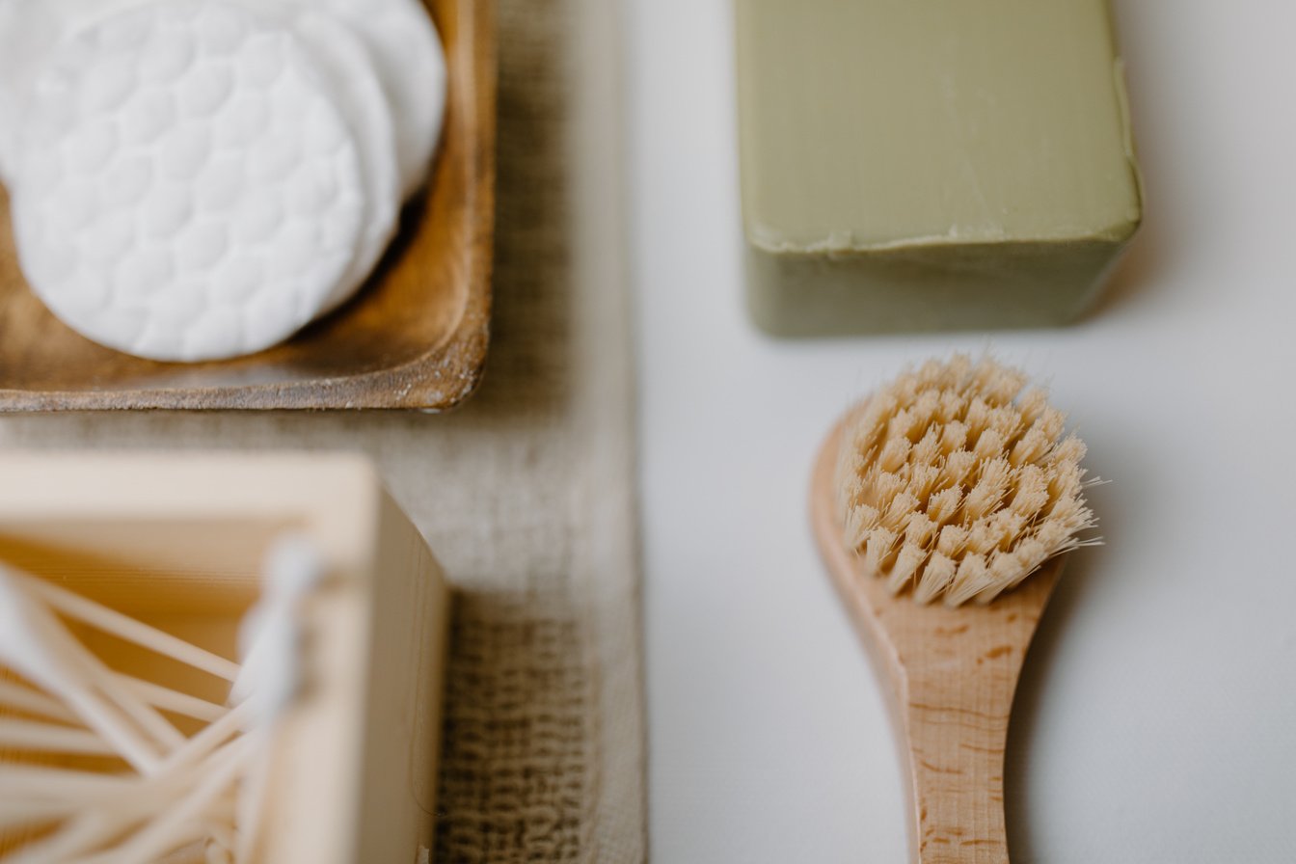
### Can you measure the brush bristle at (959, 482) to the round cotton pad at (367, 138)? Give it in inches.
around 4.9 in

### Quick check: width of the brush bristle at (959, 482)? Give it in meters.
around 0.040 m

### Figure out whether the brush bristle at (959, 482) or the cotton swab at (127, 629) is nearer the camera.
the cotton swab

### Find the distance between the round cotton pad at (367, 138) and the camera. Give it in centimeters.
around 27.8 cm

